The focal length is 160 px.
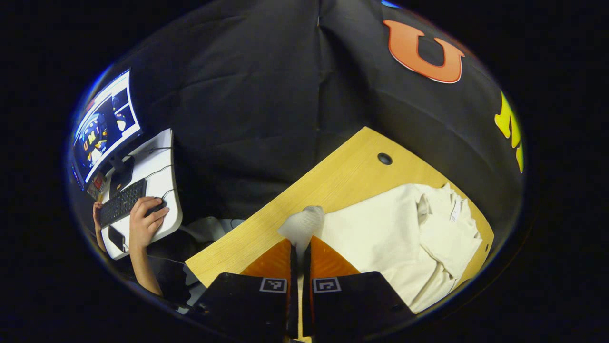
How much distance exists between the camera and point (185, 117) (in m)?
0.482

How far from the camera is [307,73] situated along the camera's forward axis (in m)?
0.496

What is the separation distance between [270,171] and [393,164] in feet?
2.115

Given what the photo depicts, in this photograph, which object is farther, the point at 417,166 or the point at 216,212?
the point at 216,212

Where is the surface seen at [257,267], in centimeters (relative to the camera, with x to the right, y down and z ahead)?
(-3.2, 7.2, 8.3)

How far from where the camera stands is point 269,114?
2.007 ft

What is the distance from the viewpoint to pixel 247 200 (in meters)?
1.003

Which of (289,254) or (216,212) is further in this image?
(216,212)

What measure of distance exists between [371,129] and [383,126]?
0.064m

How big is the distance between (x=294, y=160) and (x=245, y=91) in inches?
19.37

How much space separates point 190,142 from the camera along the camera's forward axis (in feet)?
1.895

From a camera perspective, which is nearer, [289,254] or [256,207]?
[289,254]

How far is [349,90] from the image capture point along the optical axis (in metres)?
0.535

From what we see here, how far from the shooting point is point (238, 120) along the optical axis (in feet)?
1.930

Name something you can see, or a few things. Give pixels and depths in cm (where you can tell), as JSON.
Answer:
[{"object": "small white label", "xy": [455, 212]}, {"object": "black keyboard", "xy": [121, 207]}, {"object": "lit monitor", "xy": [102, 131]}, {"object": "pale yellow wood-grain tabletop", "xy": [333, 186], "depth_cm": 36.4}]

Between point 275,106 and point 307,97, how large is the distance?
0.148 metres

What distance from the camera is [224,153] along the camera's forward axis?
2.276 ft

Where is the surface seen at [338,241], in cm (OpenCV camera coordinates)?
(6.7, 14.6, 26.1)
